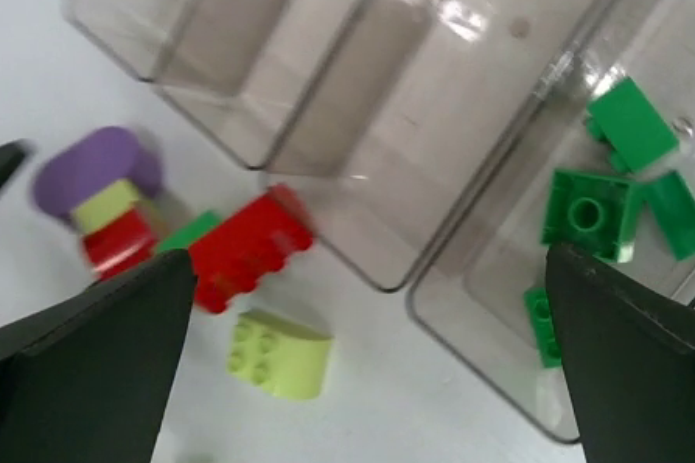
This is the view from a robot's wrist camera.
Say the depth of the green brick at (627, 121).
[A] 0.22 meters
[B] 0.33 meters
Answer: [A] 0.22 meters
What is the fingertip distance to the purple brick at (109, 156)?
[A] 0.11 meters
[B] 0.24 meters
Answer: [B] 0.24 meters
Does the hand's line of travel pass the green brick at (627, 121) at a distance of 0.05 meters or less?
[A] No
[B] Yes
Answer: [A] No
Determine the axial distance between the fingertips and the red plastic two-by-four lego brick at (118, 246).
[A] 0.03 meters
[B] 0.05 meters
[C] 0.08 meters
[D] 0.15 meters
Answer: [C] 0.08 meters
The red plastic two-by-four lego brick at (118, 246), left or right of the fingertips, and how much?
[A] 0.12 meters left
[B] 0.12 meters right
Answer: [A] 0.12 meters left
